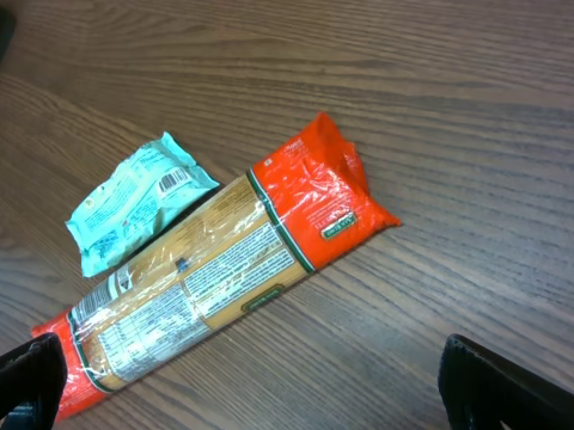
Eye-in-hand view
Operator: Looking at this frame, should the TCP go left to align with the teal pouch at (159, 180)? Answer in JSON.
Robot: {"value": true}
